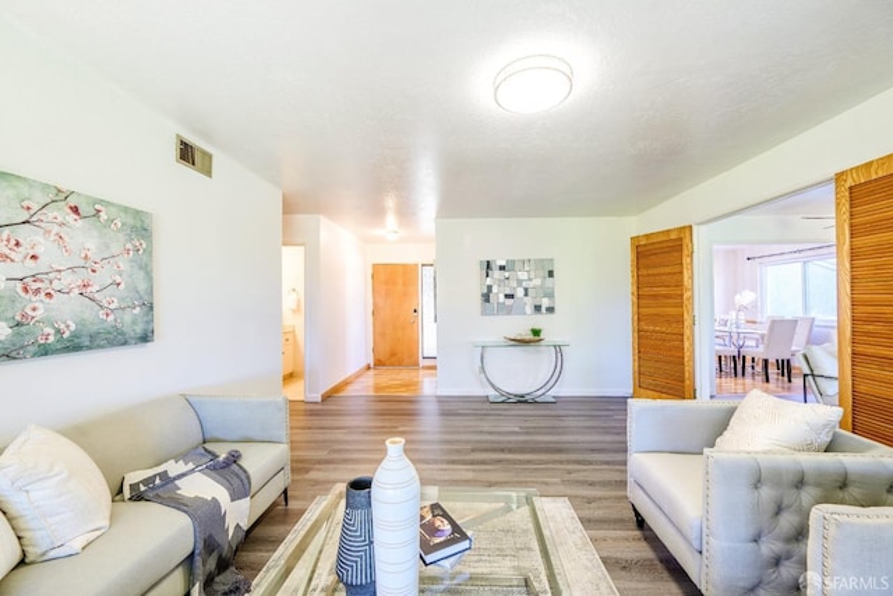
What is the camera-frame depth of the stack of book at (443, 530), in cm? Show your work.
Edges: (434, 502), (434, 564)
Physical size across the line of sight: about 22.5 cm
Apparent size = 564 - 502 = 62 px
Focal length: about 360 px
Depth = focal length * physical size / apparent size = 360 * 22.5 / 62 = 130.6 cm
